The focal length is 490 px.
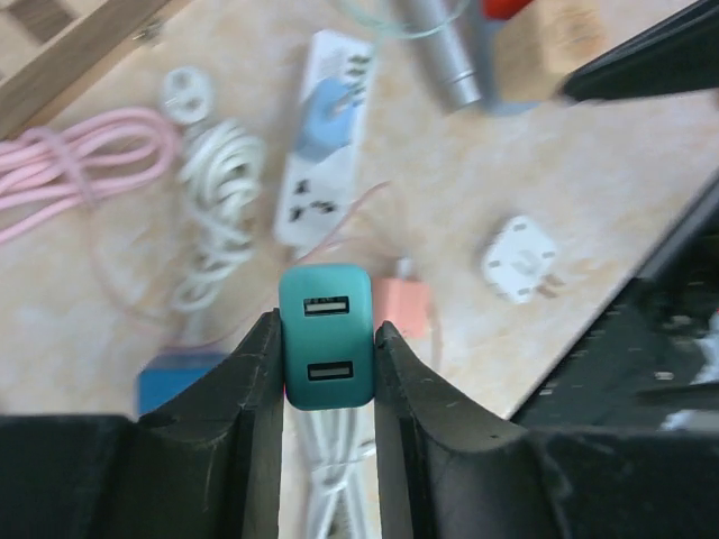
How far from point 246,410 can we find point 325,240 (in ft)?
0.871

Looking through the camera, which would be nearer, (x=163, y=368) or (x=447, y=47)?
(x=163, y=368)

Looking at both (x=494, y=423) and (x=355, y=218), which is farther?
(x=355, y=218)

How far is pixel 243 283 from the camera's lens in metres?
0.351

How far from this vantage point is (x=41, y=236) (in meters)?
0.307

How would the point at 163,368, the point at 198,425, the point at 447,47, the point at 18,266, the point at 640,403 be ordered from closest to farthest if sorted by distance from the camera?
the point at 198,425 < the point at 163,368 < the point at 18,266 < the point at 447,47 < the point at 640,403

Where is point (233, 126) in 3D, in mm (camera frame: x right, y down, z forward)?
(-83, -94, 314)

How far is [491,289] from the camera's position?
0.420 meters

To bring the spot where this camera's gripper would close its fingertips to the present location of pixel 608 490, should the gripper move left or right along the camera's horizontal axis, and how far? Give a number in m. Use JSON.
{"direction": "right", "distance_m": 0.025}

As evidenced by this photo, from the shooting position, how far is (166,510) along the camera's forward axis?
4.5 cm

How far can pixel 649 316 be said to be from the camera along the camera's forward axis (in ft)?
1.540

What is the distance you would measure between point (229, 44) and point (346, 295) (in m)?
0.297

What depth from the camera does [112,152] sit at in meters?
0.316

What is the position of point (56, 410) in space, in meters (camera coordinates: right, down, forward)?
(-0.200, 0.093, 0.306)

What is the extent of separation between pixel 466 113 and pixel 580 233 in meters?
0.152

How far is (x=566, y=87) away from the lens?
154mm

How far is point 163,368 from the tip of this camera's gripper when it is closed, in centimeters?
14.6

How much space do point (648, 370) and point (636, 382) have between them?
0.018 m

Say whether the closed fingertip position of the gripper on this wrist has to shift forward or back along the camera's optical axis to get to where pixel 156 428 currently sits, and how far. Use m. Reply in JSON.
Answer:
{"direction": "back", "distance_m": 0.081}

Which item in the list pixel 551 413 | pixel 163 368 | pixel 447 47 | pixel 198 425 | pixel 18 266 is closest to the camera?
pixel 198 425

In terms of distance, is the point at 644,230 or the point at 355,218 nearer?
the point at 355,218

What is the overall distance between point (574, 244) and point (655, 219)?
10.0 centimetres

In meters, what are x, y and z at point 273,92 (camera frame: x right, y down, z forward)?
(-0.066, -0.134, 0.365)

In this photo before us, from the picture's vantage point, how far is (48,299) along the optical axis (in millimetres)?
308

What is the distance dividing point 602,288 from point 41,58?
18.91 inches

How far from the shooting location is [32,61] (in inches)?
11.38

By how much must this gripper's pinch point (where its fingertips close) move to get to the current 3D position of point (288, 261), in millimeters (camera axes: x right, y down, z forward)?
(-44, -26, 213)
